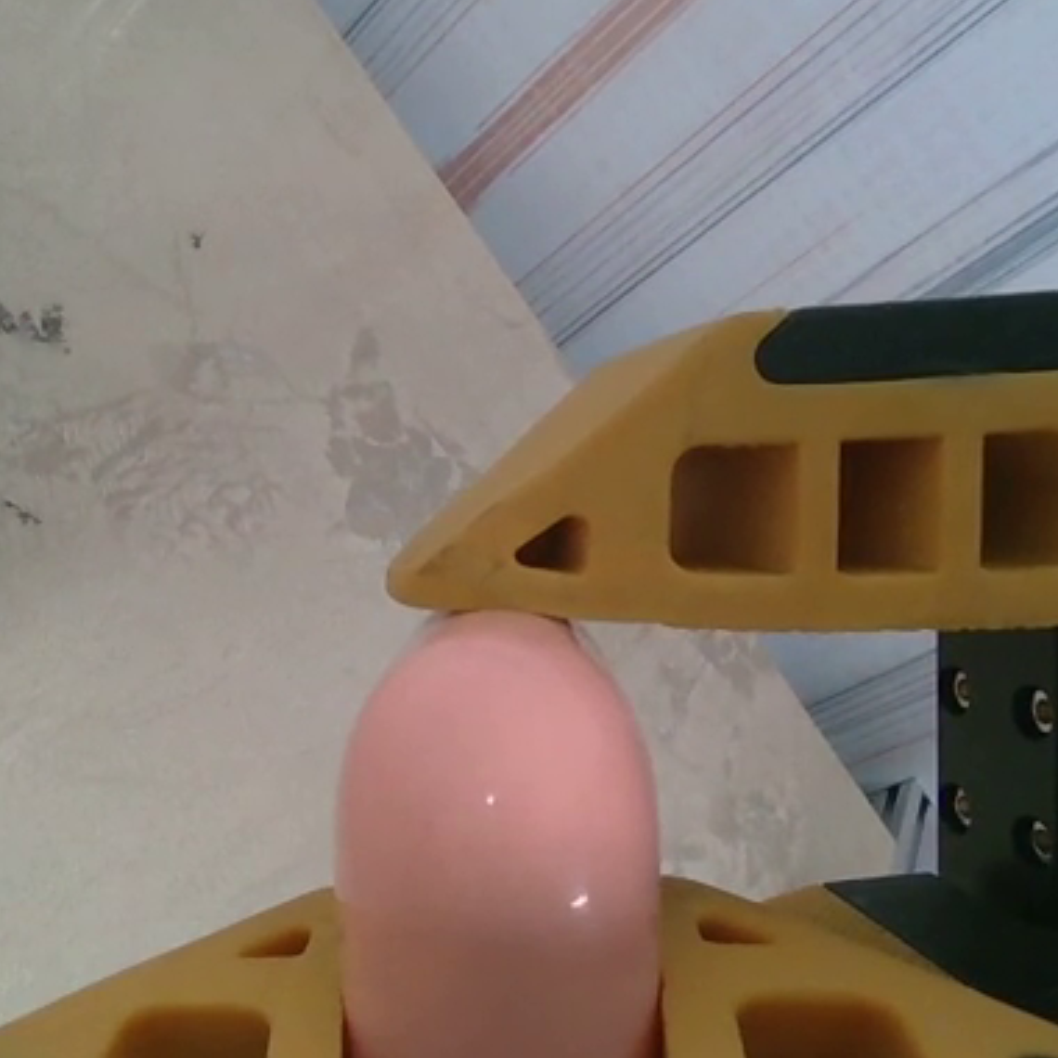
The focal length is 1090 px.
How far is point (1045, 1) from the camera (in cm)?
52.6
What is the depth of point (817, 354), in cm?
8.5
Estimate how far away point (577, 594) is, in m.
0.089
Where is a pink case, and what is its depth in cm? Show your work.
Pixel: (496, 780)
Edge pixels: (343, 913), (655, 913)
Size in pixels = 655 − 343 = 312 px
Actual size ≈ 1.9 cm
Depth = focal length × actual size / size in pixels = 1090 × 1.9 / 312 = 6.6 cm
